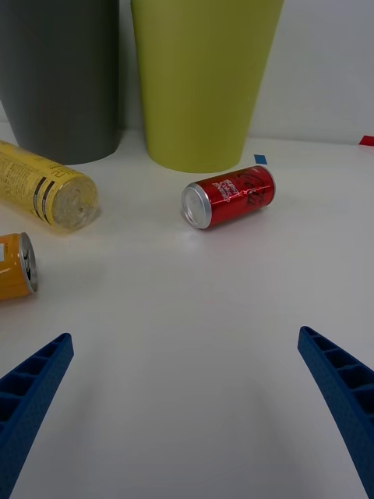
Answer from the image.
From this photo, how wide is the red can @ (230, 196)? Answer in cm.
5.1

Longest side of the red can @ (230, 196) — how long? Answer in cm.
11.6

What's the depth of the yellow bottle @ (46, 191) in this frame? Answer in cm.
29.5

